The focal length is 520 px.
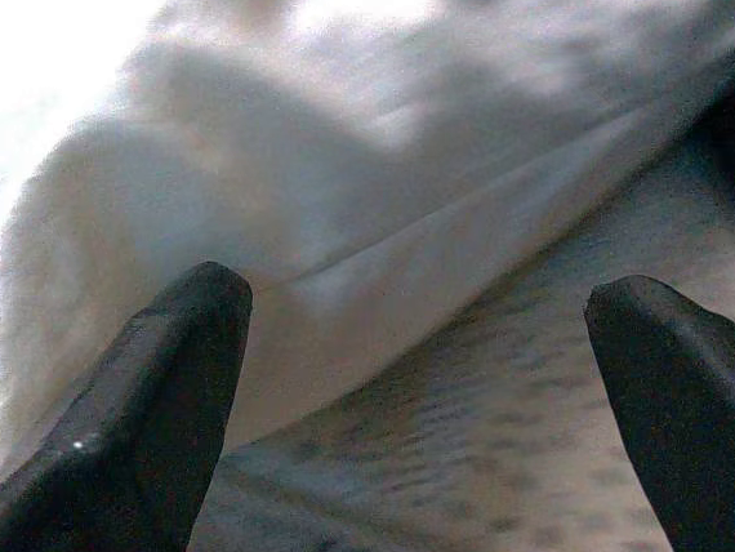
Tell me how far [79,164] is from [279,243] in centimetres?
3.9

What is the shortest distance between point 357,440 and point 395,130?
0.480ft

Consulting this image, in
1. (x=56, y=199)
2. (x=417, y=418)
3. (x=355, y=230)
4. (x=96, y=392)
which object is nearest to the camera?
(x=96, y=392)

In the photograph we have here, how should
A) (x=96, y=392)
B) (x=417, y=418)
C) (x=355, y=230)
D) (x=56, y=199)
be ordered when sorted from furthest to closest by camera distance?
1. (x=417, y=418)
2. (x=355, y=230)
3. (x=56, y=199)
4. (x=96, y=392)

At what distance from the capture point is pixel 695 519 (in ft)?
0.227

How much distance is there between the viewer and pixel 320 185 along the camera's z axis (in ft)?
0.365

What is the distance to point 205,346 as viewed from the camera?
7.7 cm

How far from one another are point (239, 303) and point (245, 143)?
0.030 m

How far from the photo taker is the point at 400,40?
0.122 meters

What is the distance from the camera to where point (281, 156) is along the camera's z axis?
0.102m

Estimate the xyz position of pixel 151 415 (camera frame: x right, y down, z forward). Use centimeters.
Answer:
(-2.5, 1.6, 6.3)

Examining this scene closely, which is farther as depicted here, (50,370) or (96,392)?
(50,370)

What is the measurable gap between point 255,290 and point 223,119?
0.035 meters

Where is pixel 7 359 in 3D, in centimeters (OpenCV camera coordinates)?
(-5.3, 1.2, 8.0)

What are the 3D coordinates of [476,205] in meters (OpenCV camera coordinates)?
(0.036, -0.023, 0.171)

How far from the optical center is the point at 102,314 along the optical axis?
0.290 ft

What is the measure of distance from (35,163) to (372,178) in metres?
0.065

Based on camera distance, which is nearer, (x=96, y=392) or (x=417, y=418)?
(x=96, y=392)

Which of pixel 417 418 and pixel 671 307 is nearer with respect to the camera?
pixel 671 307

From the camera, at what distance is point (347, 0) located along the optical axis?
119mm

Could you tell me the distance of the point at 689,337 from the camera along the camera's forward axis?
0.234ft

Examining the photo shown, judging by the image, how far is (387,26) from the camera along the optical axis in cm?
12.1

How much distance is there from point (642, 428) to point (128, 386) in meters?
0.075
